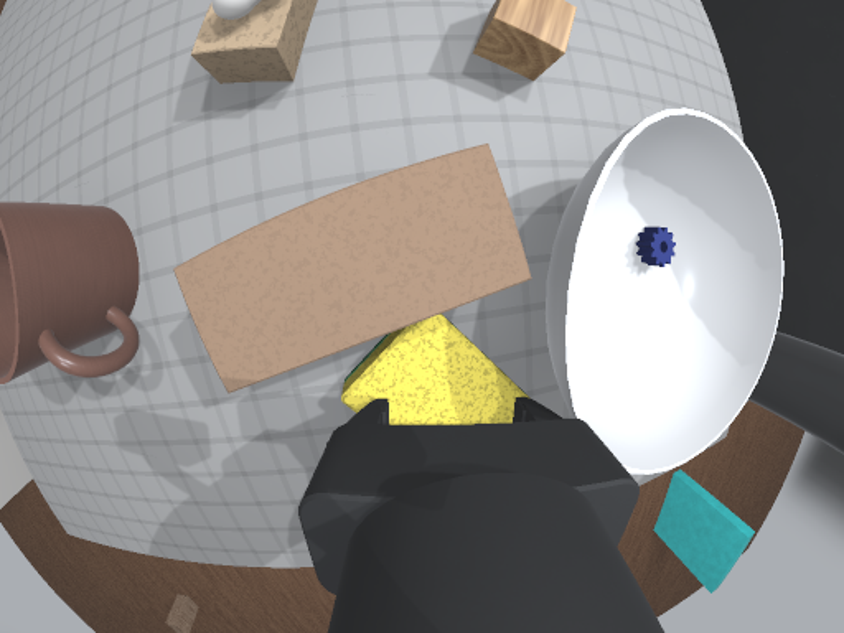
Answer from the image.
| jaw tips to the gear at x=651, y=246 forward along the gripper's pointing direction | 2.9 cm |
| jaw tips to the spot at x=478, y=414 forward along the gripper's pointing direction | 0.8 cm |
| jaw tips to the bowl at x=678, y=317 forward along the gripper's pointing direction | 4.7 cm |
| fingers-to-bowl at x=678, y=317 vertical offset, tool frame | Up by 4.1 cm |
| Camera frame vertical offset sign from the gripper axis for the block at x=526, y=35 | Up |
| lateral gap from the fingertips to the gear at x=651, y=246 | Right by 13.0 cm |
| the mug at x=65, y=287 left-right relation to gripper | Left |
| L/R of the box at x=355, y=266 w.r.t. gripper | Left |
